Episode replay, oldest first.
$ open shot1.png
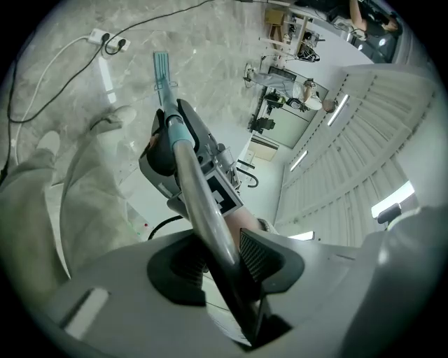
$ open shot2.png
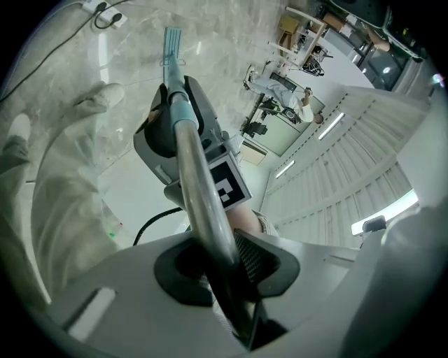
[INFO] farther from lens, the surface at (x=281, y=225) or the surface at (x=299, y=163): The surface at (x=299, y=163)
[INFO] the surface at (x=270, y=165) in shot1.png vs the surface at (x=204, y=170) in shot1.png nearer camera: The surface at (x=204, y=170) in shot1.png
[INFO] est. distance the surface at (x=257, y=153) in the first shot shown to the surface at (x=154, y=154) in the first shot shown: 19.3 ft
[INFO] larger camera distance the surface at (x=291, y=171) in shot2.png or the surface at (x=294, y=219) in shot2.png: The surface at (x=291, y=171) in shot2.png
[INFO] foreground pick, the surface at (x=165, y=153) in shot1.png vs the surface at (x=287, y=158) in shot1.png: The surface at (x=165, y=153) in shot1.png
